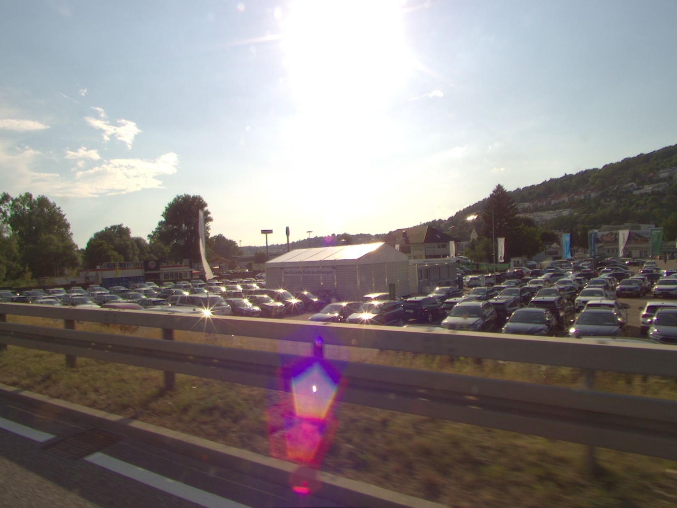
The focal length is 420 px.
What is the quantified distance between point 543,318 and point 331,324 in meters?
10.3

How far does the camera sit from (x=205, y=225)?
25.2m

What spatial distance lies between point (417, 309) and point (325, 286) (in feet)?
49.7

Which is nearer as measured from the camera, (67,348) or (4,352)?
(67,348)

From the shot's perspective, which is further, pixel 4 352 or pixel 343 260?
pixel 343 260

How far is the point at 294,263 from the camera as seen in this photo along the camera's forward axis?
41609 millimetres

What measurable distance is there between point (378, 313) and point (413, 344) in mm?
7552

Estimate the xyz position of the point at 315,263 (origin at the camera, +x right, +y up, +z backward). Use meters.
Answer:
(-2.31, -0.92, -40.08)

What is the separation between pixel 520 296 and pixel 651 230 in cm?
4545

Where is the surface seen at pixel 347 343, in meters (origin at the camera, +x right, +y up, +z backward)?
(0.42, -4.20, -20.19)

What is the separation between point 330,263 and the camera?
39.0 meters

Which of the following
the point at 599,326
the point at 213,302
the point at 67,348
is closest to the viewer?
the point at 67,348

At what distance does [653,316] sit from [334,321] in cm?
1488

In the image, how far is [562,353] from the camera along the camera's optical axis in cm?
1137

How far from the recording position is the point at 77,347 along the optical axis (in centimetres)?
492

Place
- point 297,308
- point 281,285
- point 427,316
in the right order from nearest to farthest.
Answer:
point 427,316 < point 297,308 < point 281,285

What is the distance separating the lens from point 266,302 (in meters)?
31.9

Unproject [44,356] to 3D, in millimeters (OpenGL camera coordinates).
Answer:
(-4469, -1492, -6097)

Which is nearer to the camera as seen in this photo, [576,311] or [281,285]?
[576,311]

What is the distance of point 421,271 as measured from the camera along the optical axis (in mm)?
49787

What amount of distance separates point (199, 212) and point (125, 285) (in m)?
42.6

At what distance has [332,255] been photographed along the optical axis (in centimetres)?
4175

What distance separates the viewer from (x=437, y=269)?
175 ft
